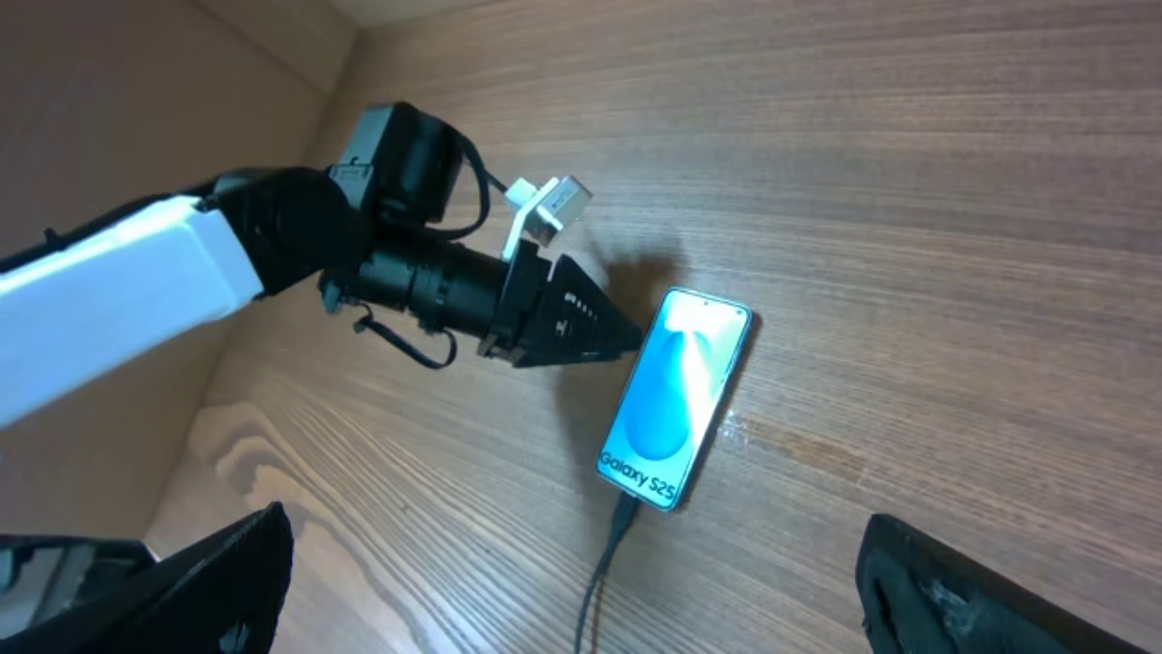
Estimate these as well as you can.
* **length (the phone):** 144 millimetres
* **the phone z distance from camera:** 409 millimetres
